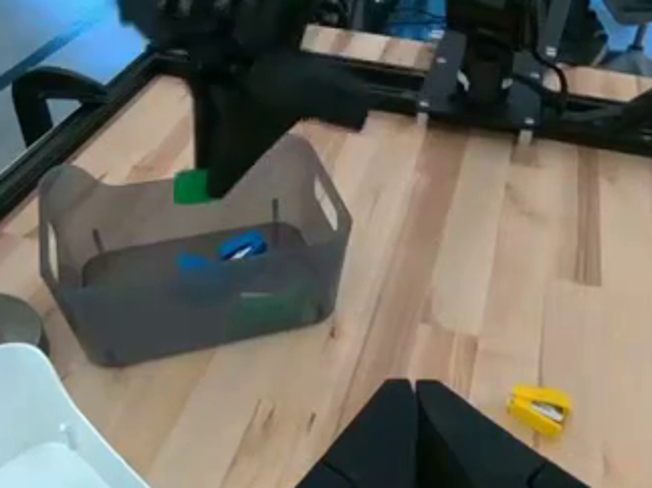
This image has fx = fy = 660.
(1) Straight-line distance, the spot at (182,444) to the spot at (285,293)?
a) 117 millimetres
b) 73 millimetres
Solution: a) 117 millimetres
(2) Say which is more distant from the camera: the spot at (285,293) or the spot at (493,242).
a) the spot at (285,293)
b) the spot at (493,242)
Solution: b) the spot at (493,242)
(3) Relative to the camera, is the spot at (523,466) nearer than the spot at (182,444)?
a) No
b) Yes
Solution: b) Yes
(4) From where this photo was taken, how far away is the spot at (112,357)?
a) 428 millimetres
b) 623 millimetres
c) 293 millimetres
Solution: a) 428 millimetres
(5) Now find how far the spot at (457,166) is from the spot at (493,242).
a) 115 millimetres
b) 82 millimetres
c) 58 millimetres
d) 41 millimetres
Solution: a) 115 millimetres
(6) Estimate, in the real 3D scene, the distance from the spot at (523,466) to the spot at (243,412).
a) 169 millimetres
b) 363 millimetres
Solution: b) 363 millimetres
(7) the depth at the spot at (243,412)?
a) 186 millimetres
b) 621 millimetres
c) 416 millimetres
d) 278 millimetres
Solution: c) 416 millimetres
